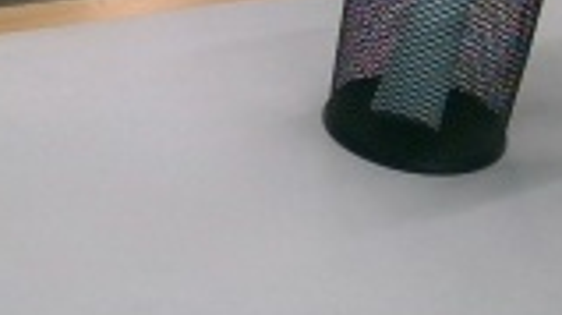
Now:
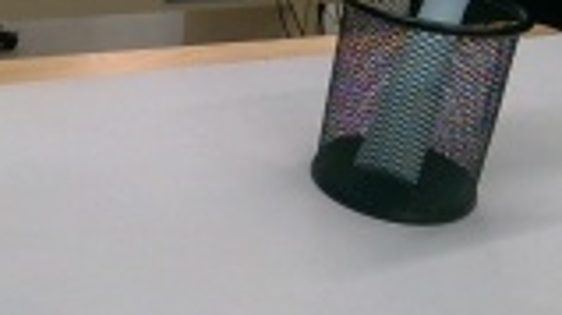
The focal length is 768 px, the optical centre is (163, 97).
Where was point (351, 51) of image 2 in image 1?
out of view
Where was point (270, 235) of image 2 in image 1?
[277, 193]
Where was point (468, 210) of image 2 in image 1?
[496, 156]
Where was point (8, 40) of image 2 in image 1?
out of view
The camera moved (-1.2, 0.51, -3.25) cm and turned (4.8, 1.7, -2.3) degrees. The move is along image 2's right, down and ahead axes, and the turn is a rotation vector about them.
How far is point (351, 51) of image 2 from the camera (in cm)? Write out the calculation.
Same point in image 1: out of view, so can't triangulate
Estimated depth ≈ 34.8 cm
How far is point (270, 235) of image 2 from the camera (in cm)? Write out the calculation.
Same point in image 1: (277, 193)
Lens distortion: small
With the camera's turn undone = (277, 193) rotated by (-4.8, -1.7, 2.3) degrees = (250, 263)
Shift in y = 263 − 235 = 28 px
Pixels from centre = 263 − 97 = 166 px
Depth = (focal length × move down − pixels from centre × move ahead) ÷ shift = (768 × 0.51 − 166 × (-3.25)) ÷ 28 = (391.68 − (-539.5)) ÷ 28 = 931.18 ÷ 28 = 33.3 cm
